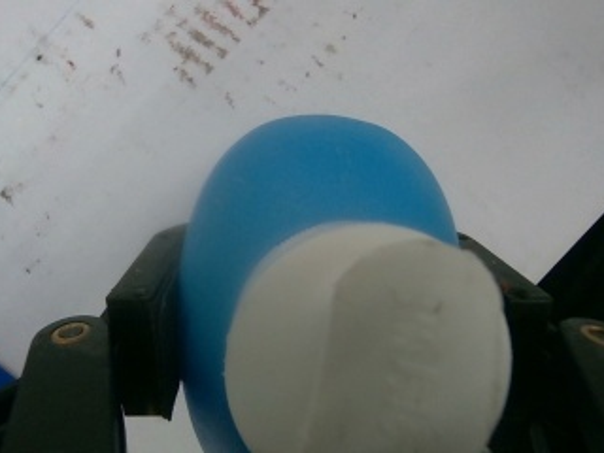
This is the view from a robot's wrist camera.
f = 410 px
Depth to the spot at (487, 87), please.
~24.5 cm
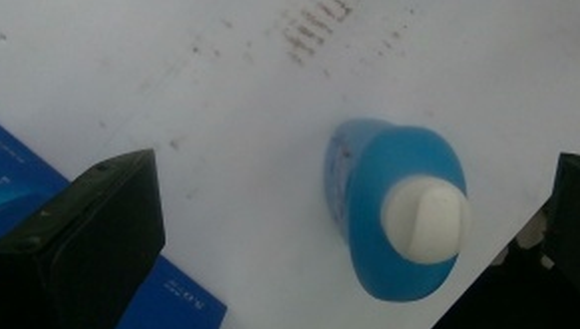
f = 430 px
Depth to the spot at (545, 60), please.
~33.7 cm
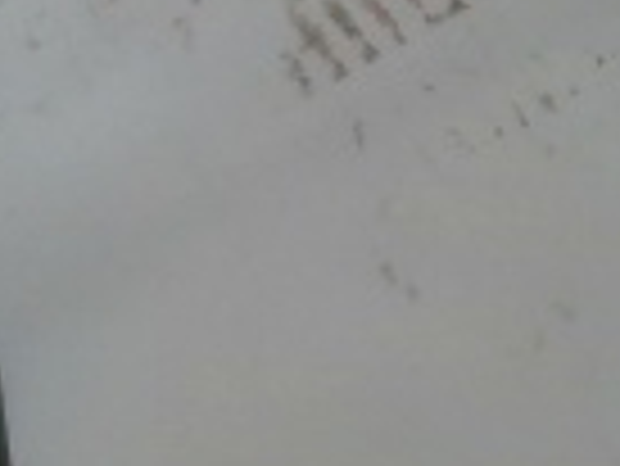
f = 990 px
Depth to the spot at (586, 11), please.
~32.7 cm
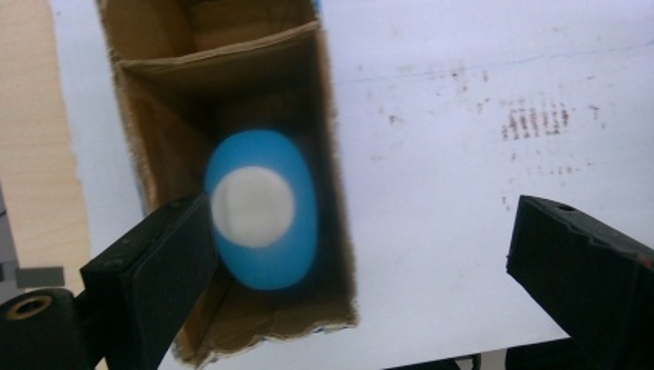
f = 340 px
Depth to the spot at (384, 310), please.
~34.6 cm
